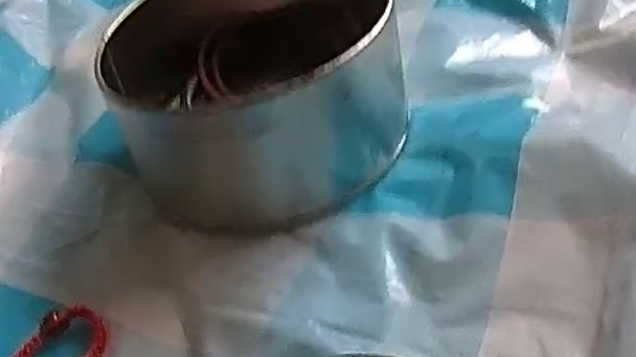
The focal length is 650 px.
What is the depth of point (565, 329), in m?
0.15
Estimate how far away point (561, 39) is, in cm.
22.4
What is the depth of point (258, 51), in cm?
23.1
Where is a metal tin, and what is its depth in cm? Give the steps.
Location: (271, 158)
Edge pixels: (125, 137), (399, 46)
Size in pixels = sqrt((399 - 125)^2 + (137 - 46)^2) = 289 px
True size: about 8.4 cm
Distance from the camera = focal length * true size / size in pixels = 650 * 8.4 / 289 = 18.9 cm
